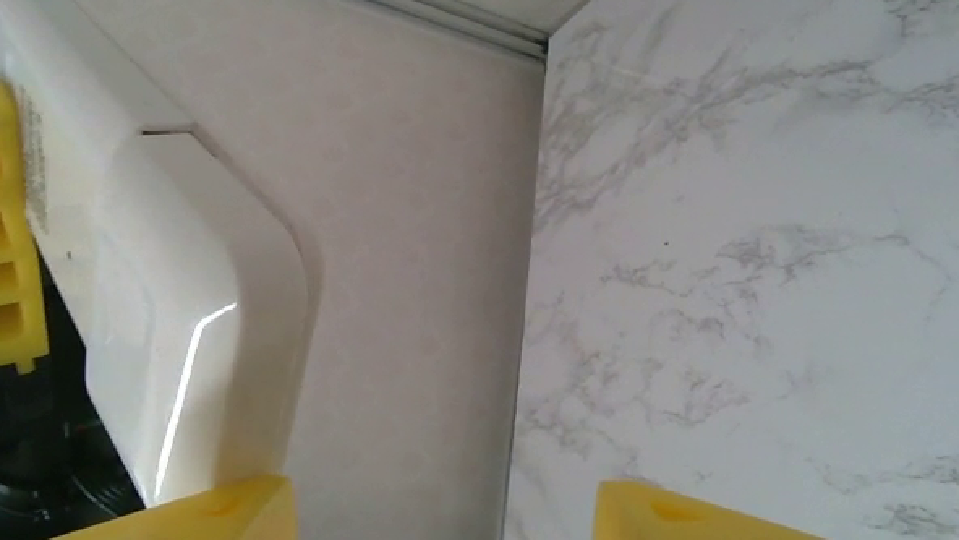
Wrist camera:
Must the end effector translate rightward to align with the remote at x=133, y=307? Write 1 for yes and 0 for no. 0
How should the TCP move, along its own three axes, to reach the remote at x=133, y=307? left: 42 mm, up: 30 mm, forward: 6 mm
